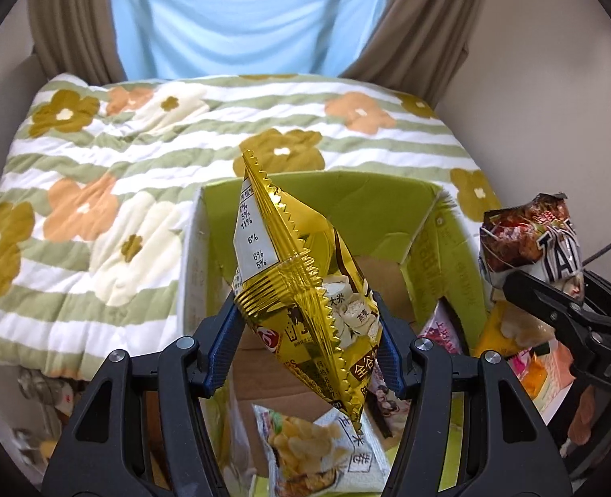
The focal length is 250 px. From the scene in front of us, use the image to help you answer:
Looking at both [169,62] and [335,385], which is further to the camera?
[169,62]

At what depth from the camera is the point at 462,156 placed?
863mm

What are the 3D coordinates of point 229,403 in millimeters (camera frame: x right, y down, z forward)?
(-75, 156, 204)

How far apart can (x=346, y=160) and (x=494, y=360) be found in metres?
0.710

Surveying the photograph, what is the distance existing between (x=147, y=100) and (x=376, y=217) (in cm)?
94.0

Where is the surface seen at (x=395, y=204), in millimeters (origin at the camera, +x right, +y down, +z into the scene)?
(101, -49, 264)

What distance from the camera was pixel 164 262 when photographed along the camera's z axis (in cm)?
46.7

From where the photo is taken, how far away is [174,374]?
0.199 feet

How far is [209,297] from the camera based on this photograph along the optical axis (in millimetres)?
195

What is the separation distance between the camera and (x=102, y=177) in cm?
53.0

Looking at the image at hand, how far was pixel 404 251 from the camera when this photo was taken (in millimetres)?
317

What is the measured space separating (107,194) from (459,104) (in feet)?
5.163

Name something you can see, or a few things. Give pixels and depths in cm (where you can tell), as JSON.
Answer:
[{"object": "pink-printed packet", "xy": [438, 333], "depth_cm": 19.7}, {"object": "white corn-chip packet", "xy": [318, 450]}, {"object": "open cardboard box", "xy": [435, 260], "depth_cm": 26.5}, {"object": "gold rice-snack bag", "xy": [302, 292], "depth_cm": 8.2}]

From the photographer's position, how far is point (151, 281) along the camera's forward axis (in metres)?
0.442

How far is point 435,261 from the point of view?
26.4 centimetres

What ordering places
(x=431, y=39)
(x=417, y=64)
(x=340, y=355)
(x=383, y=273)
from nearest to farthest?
(x=340, y=355), (x=383, y=273), (x=431, y=39), (x=417, y=64)

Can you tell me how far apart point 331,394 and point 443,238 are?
22.9 cm
